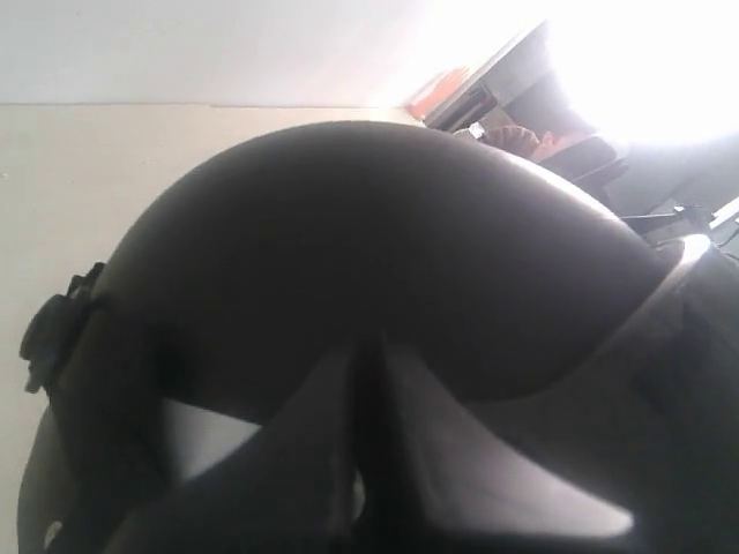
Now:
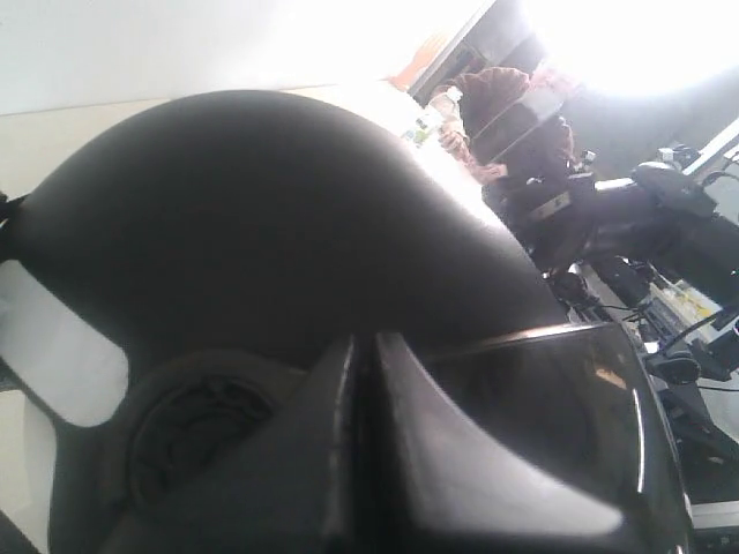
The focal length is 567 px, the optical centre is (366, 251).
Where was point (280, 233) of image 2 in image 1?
[493, 270]
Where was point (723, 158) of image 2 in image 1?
[734, 223]
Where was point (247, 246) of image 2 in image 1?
[461, 279]
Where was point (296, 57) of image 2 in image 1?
[331, 76]
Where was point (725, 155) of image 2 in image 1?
[736, 220]
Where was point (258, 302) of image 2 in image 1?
[474, 341]
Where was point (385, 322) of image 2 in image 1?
[604, 376]
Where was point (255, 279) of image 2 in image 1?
[470, 316]
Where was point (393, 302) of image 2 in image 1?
[611, 356]
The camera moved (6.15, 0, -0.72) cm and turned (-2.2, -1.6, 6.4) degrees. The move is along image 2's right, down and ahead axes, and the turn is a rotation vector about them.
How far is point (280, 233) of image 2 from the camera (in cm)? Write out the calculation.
Match in image 1: (493, 270)
Lens distortion: small
Corrected for the turn = (493, 270) rotated by (2.2, 1.6, -6.4) degrees = (510, 233)
Shift in x = 510 - 280 = 230 px
Pixels from centre = 510 - 366 = 144 px
Depth = (focal length * move right - pixels from centre * move ahead) / shift = (567 * 6.15 - 144 * (-0.72)) / 230 = (3487.05 - (-103.68)) / 230 = 3590.73 / 230 = 15.6 cm
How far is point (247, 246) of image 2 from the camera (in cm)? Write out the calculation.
Match in image 1: (461, 279)
Lens distortion: small
Corrected for the turn = (461, 279) rotated by (2.2, 1.6, -6.4) degrees = (479, 246)
Shift in x = 479 - 247 = 232 px
Pixels from centre = 479 - 366 = 113 px
Depth = (focal length * move right - pixels from centre * move ahead) / shift = (567 * 6.15 - 113 * (-0.72)) / 232 = (3487.05 - (-81.36)) / 232 = 3568.41 / 232 = 15.4 cm
